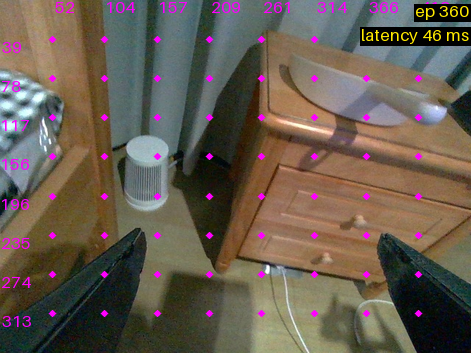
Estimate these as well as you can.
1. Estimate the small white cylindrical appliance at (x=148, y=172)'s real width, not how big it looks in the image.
approximately 4.5 inches
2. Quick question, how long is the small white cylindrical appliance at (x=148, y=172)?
approximately 8.5 inches
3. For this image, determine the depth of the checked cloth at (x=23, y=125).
approximately 12.0 inches
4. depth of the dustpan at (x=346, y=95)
approximately 16.3 inches
